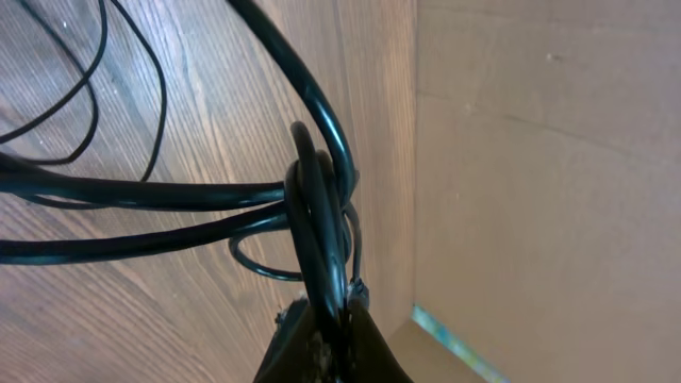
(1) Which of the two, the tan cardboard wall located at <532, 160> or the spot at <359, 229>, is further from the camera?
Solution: The spot at <359, 229>.
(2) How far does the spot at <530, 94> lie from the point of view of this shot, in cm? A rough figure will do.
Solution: 50 cm.
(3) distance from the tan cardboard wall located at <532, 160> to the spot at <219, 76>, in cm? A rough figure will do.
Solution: 47 cm.
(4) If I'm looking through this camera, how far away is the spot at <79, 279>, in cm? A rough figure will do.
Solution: 39 cm.
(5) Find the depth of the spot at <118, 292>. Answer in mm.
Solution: 430 mm.
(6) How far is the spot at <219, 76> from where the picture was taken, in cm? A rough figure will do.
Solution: 40 cm.
